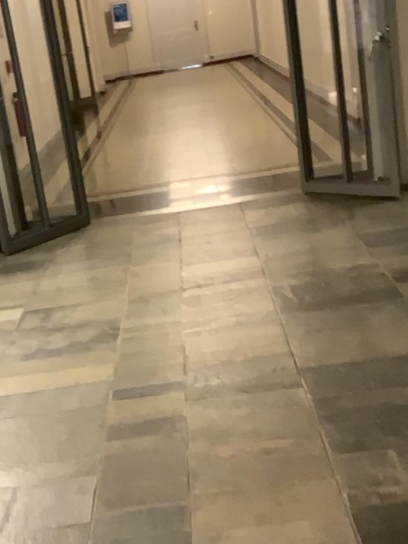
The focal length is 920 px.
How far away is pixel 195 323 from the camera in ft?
14.4

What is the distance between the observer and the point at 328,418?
3.29 meters

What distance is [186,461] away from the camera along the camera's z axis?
10.2ft

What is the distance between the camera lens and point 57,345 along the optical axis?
436 cm

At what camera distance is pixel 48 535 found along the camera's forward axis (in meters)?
2.77

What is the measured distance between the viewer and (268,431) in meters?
3.26
